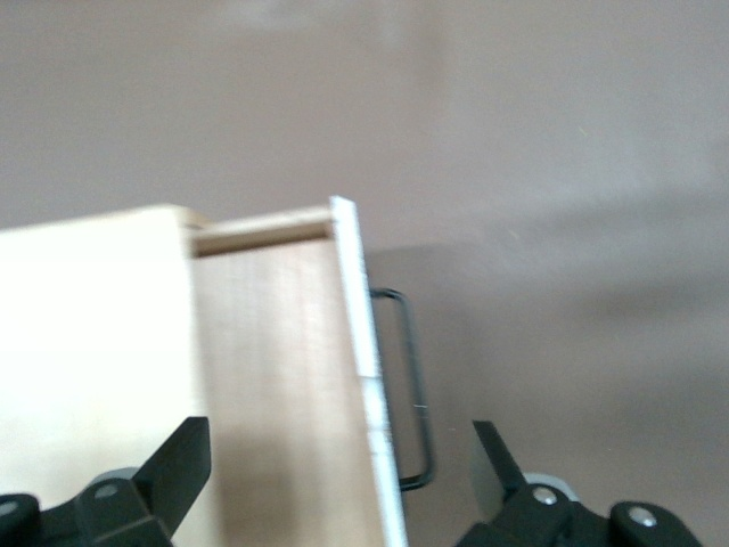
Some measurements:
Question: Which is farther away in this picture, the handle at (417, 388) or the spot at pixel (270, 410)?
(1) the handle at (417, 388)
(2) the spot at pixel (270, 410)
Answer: (1)

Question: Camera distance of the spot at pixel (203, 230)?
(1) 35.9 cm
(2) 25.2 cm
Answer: (1)

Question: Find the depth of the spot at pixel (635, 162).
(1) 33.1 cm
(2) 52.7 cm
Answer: (2)

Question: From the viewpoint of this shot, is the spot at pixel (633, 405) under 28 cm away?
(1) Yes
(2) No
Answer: (2)

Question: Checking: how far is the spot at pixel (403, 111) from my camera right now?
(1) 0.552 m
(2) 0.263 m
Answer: (1)

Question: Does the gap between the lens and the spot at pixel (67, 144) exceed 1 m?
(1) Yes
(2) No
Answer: (2)

